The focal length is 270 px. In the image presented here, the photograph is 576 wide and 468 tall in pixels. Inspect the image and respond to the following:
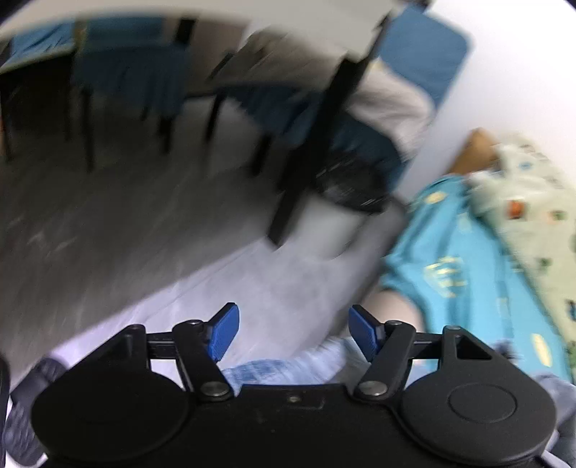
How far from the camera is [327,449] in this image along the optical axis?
4.1cm

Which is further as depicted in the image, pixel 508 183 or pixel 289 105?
pixel 289 105

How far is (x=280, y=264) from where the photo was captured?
0.755 meters

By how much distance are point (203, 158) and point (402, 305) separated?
918 mm

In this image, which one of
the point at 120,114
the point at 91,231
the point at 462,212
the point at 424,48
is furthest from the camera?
the point at 120,114

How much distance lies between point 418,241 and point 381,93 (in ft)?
1.416

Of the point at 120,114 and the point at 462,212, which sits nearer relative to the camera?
the point at 462,212

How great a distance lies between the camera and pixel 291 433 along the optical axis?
0.151 feet

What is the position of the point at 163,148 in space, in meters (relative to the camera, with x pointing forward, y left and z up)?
(0.908, 0.510, 0.382)

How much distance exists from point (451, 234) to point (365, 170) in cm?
42.8

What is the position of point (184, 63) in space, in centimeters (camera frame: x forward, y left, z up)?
(64.9, 34.9, 57.9)

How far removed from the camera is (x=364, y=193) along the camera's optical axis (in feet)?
2.146

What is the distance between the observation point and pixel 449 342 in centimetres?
8.0

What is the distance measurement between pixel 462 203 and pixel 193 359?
61.7 cm

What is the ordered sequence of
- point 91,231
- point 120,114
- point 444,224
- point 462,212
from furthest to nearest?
1. point 120,114
2. point 91,231
3. point 462,212
4. point 444,224

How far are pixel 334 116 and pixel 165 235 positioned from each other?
526 mm

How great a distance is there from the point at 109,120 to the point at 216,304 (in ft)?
3.459

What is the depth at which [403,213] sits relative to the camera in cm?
121.1

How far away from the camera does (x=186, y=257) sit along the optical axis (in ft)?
2.160

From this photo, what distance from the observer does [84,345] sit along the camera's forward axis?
0.410 metres

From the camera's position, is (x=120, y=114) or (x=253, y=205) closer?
(x=253, y=205)

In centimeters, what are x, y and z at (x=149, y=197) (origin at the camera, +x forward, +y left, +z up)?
(74.2, 45.4, 15.6)

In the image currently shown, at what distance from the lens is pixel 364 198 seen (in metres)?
0.649
